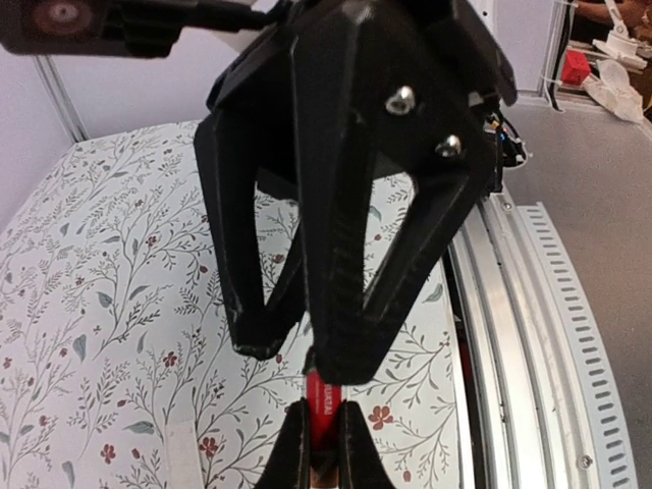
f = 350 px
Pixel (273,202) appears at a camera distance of 16 inches.
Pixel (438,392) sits 9 inches from the camera.
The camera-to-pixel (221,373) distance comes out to 10 inches.
